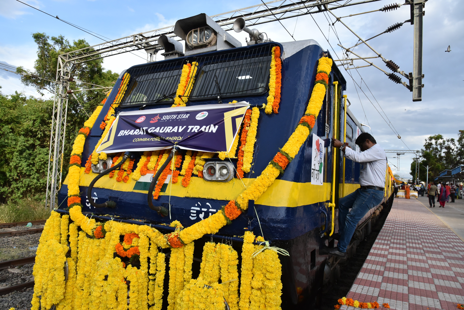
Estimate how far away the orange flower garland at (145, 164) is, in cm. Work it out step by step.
Edge pixels: (150, 151), (142, 175)
True size: about 28.1 cm
Size in the image = sqrt((150 - 142)^2 + (175 - 151)^2) = 25 px
Focal length: about 290 px
Distance from the camera = focal length * true size / size in the image = 290 * 28.1 / 25 = 326.0 cm
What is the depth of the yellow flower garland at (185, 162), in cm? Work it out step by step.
Edge pixels: (190, 150), (182, 175)
True size: about 27.3 cm
Size in the image = sqrt((190 - 182)^2 + (175 - 150)^2) = 26 px
Distance from the camera = focal length * true size / size in the image = 290 * 27.3 / 26 = 304.5 cm
